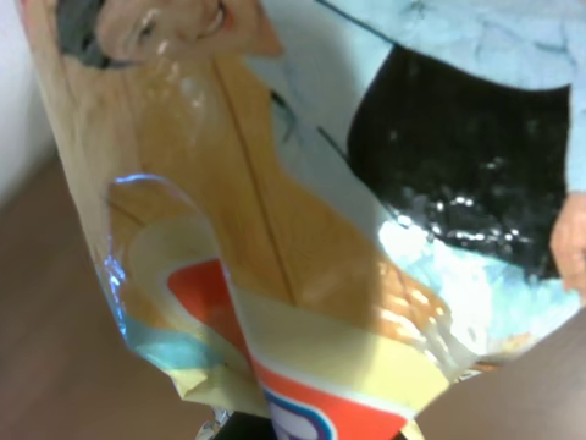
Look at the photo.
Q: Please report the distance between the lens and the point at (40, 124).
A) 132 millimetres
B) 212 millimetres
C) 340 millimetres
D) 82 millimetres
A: C
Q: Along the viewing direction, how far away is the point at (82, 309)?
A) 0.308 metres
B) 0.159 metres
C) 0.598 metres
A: A
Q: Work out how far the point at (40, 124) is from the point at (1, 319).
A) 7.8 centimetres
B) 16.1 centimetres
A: B
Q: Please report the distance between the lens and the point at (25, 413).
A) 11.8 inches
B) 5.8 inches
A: A
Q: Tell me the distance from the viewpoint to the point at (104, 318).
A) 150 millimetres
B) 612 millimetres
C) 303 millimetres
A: C
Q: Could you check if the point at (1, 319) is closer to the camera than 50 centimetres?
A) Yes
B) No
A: A
